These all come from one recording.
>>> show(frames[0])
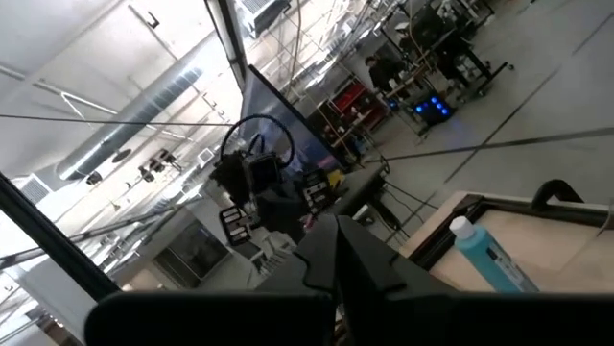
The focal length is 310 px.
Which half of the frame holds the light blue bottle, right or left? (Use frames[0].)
right
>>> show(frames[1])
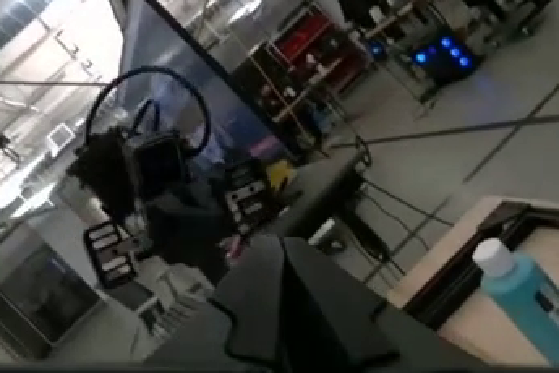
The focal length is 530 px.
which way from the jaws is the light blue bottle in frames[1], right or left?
right
